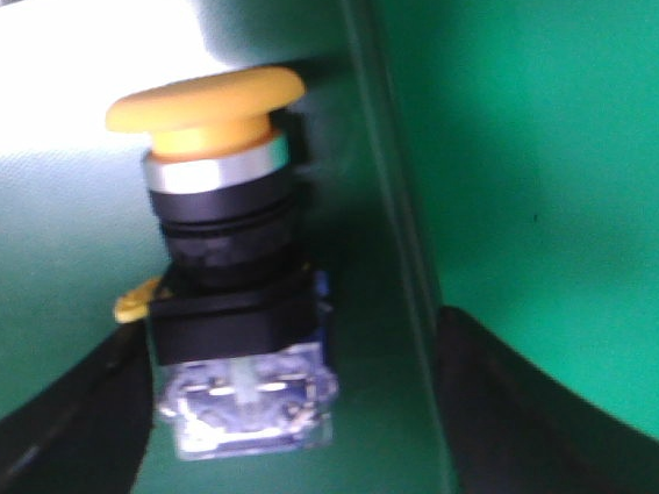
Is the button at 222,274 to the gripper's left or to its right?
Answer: Left
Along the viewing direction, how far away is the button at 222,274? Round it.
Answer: Approx. 11 centimetres
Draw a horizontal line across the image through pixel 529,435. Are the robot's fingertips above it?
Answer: Yes
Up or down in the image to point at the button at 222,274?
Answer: Up
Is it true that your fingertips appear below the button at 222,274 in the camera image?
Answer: Yes
